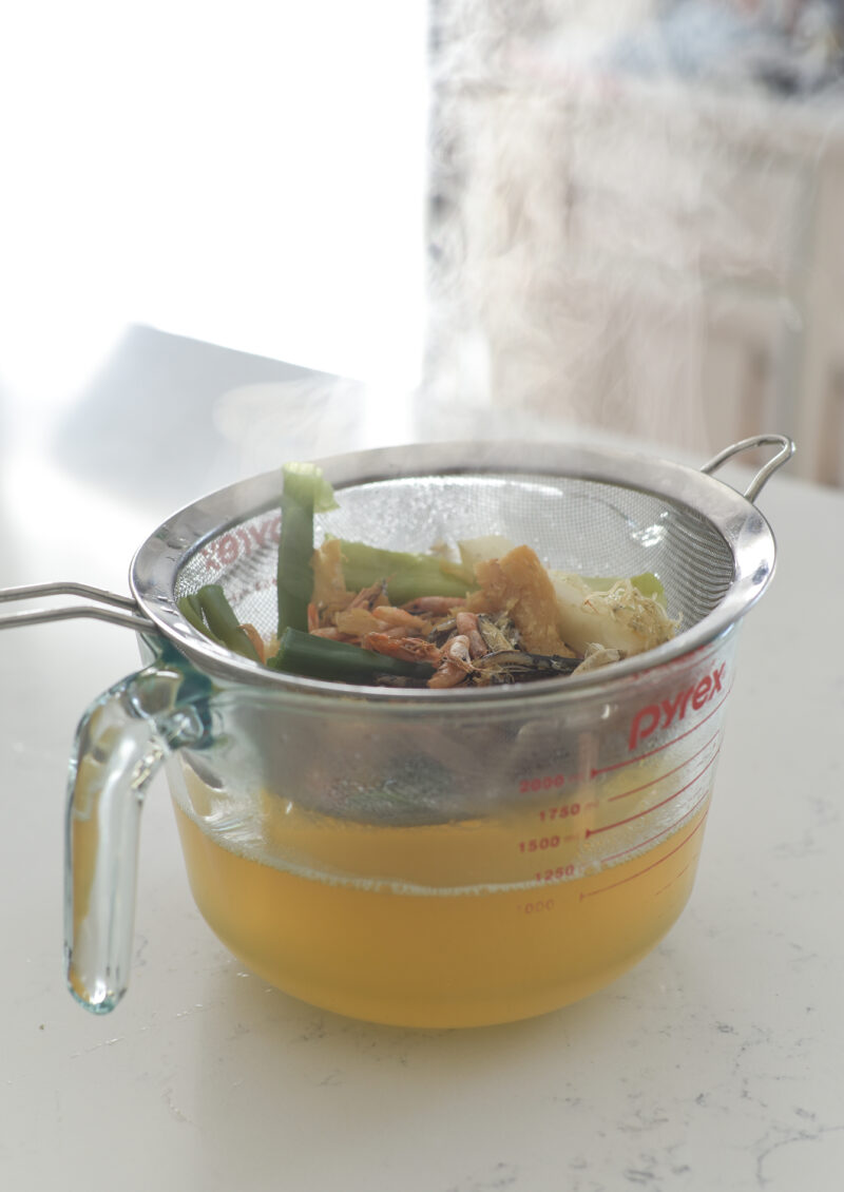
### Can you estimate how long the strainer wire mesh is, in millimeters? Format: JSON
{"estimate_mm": 197}

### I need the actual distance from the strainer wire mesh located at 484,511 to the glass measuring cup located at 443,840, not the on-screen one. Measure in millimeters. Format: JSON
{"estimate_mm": 212}

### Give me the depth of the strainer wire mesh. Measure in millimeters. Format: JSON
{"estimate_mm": 744}

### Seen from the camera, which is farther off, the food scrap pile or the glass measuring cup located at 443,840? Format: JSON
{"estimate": "food scrap pile"}

